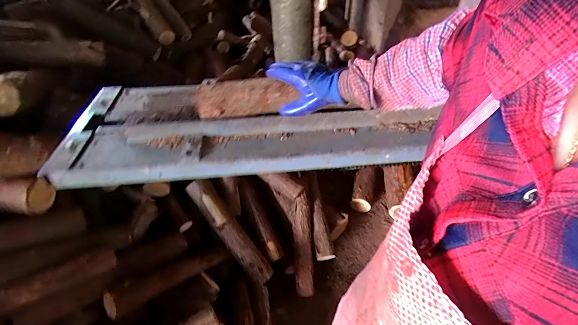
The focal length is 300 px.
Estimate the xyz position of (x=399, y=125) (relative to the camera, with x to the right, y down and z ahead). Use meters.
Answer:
(0.260, -0.086, 0.694)

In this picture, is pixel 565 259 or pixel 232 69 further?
pixel 232 69

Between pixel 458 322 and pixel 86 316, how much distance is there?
1131 millimetres

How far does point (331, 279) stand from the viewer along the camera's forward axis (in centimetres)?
134.9

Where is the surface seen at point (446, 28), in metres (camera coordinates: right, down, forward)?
(0.224, -0.190, 0.420)

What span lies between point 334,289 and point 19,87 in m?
1.383

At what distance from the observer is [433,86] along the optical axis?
46.2 cm

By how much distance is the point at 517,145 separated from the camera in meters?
0.157

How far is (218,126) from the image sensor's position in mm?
677

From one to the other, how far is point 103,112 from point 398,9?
2.437 meters

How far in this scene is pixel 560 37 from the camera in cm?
13.9

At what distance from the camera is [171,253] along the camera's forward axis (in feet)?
3.593

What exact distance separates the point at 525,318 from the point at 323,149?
0.489 meters

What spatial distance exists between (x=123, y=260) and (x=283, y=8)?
1.093 m

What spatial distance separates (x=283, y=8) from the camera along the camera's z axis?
118.8 cm

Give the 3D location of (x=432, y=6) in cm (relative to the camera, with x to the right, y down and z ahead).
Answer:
(112.0, -121.2, 230.8)

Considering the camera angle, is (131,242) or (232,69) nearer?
(131,242)

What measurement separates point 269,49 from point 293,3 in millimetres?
1199

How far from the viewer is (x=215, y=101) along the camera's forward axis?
0.650 m

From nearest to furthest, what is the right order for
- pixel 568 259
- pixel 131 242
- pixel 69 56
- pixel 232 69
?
pixel 568 259 < pixel 131 242 < pixel 69 56 < pixel 232 69

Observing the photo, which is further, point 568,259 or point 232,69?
point 232,69

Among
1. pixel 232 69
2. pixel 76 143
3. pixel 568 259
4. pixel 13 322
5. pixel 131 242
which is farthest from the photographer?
pixel 232 69

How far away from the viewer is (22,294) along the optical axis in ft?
2.601
